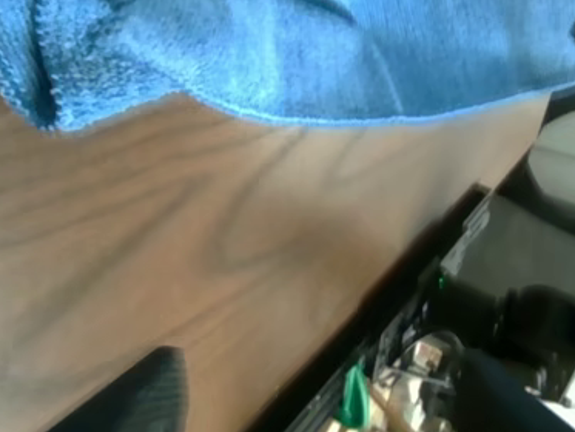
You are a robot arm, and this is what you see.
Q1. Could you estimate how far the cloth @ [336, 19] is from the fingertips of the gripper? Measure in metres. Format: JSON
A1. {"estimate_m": 0.157}

